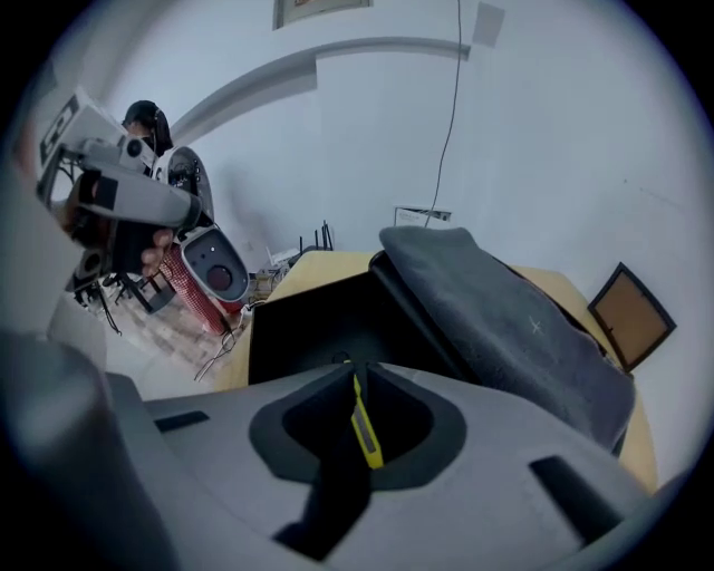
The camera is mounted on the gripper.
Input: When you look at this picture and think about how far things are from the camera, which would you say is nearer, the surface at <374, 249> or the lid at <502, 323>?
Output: The lid at <502, 323>.
